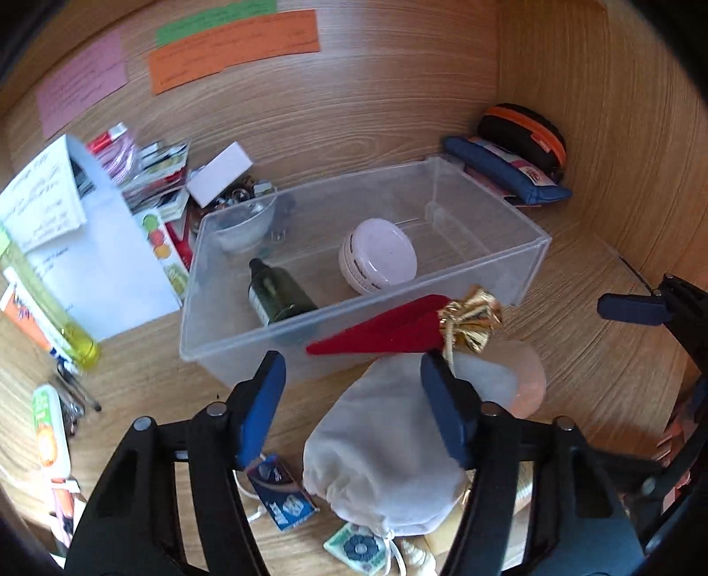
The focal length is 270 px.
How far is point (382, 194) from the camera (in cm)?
27.4
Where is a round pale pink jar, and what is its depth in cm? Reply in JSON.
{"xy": [379, 257], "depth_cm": 19.2}
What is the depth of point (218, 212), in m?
0.230
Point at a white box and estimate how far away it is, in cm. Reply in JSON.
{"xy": [219, 173], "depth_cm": 23.7}
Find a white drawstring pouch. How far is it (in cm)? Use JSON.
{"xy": [381, 448], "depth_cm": 10.0}
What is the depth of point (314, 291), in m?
0.249
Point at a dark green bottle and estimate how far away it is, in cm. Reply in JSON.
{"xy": [277, 295], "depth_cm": 19.3}
